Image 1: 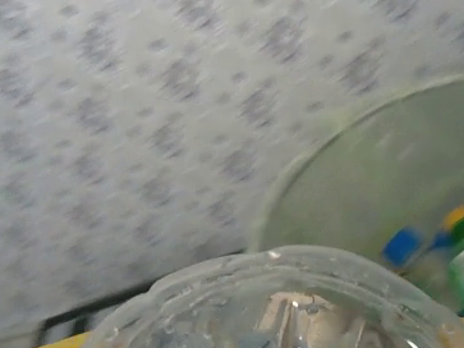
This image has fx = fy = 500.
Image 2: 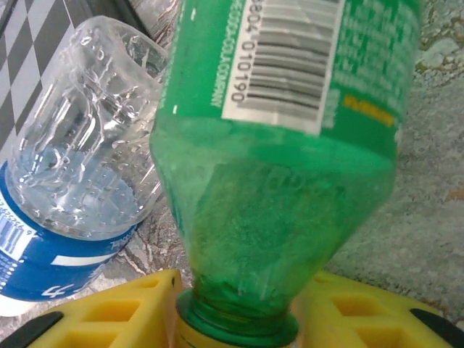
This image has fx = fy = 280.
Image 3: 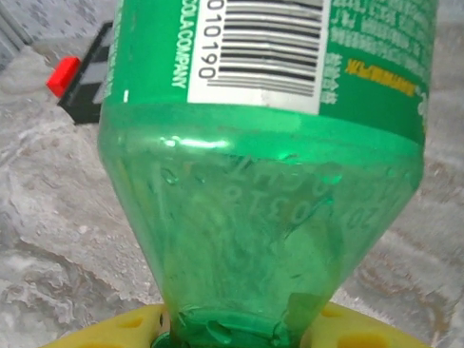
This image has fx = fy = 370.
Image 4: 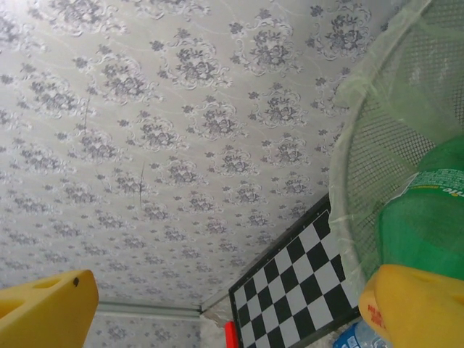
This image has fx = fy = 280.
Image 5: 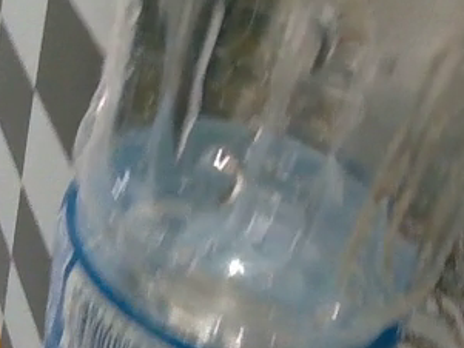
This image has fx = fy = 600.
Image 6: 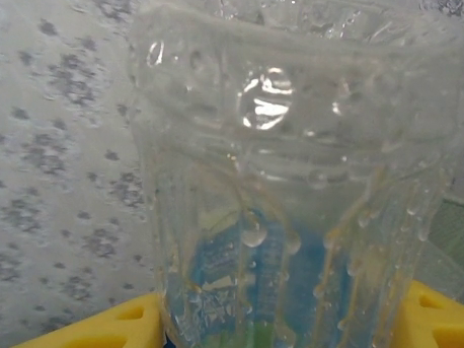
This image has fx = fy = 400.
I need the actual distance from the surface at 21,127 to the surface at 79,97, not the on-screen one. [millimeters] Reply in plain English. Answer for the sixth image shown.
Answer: The distance from the surface at 21,127 to the surface at 79,97 is 64 mm.
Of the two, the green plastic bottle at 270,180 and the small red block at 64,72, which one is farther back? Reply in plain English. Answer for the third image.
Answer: Looking at the green plastic bottle at 270,180 and the small red block at 64,72, the one further back is the small red block.
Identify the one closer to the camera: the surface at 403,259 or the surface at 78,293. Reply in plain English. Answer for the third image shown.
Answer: In the depth comparison of the surface at 403,259 and the surface at 78,293, the closer one is the surface at 403,259.
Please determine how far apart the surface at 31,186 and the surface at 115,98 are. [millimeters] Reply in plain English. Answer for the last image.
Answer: The distance of the surface at 31,186 from the surface at 115,98 is about 134 mm.
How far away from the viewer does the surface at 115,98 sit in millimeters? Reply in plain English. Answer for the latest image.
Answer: From where the picture was taken, the surface at 115,98 is about 369 mm away.
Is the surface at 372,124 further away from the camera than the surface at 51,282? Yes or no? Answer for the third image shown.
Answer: no
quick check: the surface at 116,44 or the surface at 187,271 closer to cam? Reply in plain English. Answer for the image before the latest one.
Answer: From the camera's viewpoint, the closer of the surface at 116,44 and the surface at 187,271 is the surface at 187,271.
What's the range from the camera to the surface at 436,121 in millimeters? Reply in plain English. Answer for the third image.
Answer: The camera sees the surface at 436,121 at a depth of 376 mm.
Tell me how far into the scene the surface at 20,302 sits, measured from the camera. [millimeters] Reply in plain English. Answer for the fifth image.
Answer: The scene depth at the surface at 20,302 is 227 mm.
